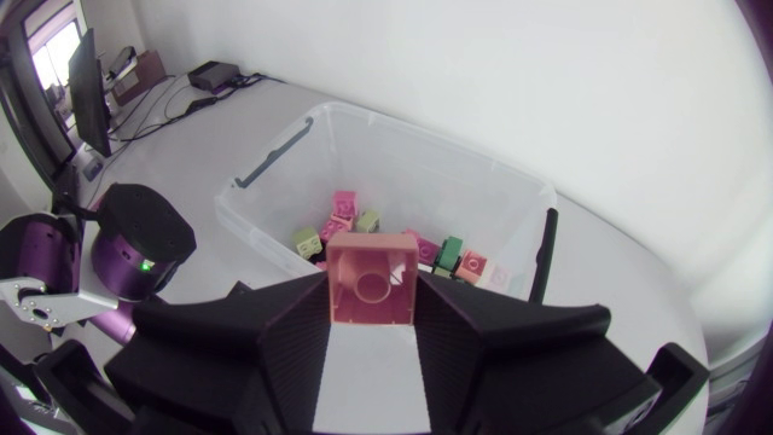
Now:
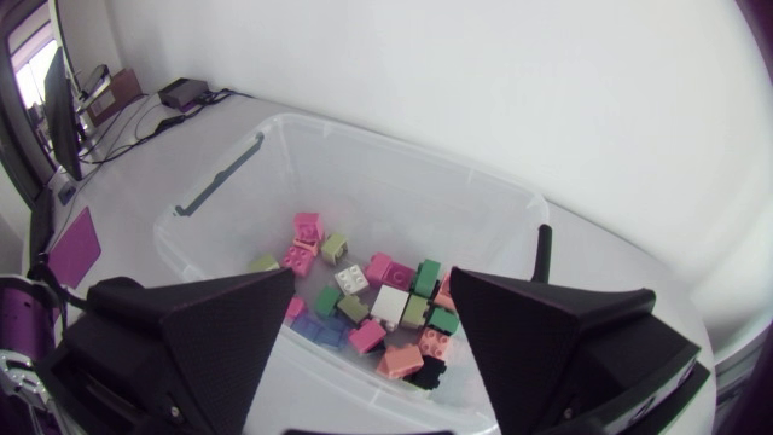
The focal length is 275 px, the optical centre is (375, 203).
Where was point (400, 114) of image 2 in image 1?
[428, 105]
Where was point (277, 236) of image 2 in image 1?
[316, 211]
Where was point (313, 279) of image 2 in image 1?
hidden
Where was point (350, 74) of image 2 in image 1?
[383, 66]
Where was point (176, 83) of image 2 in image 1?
[206, 66]
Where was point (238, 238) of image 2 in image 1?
[284, 211]
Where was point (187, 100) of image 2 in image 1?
[219, 83]
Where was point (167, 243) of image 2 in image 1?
[229, 210]
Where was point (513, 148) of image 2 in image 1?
[531, 143]
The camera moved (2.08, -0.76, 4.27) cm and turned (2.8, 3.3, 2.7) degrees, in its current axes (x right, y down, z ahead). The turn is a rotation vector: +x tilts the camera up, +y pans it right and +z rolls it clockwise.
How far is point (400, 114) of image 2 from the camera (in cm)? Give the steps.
In image 1: (428, 105)
Lens distortion: small
With the camera's turn undone = (428, 105) rotated by (-2.8, -3.3, -2.7) degrees = (407, 119)
Shift in x = 407 - 400 = 7 px, too small to triangulate
Estimated depth ~ 50.6 cm
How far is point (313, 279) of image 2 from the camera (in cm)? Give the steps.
In image 1: hidden, so can't triangulate
Estimated depth ~ 33.7 cm
